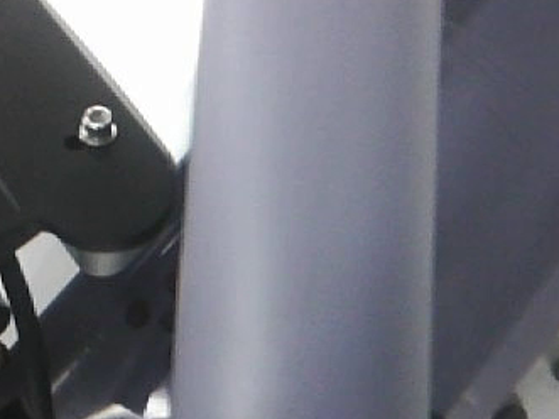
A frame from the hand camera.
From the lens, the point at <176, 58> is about 25.6cm away.
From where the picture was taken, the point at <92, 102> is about 15.5cm away.
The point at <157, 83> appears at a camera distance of 25.7cm.
